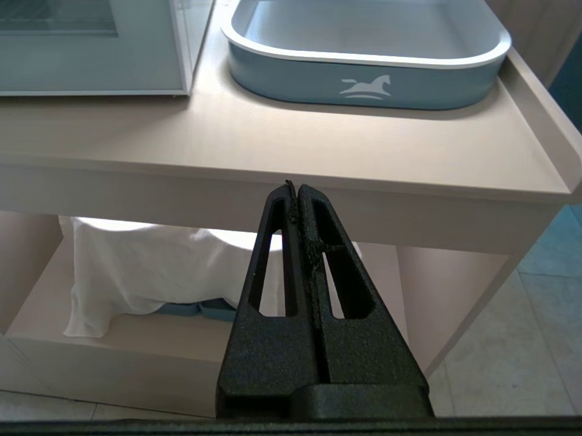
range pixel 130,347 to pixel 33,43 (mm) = 572
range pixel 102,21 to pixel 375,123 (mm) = 302
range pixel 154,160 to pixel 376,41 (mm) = 382
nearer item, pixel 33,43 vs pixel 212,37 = pixel 33,43
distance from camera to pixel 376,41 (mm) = 580
